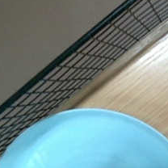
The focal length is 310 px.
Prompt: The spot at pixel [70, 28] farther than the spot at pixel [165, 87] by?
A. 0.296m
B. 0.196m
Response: B

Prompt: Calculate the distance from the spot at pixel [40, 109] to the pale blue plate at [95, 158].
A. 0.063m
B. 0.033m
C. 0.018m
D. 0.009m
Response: A

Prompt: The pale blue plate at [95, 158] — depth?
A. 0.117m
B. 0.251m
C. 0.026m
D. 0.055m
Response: B

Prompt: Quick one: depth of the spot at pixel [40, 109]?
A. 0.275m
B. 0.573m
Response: A

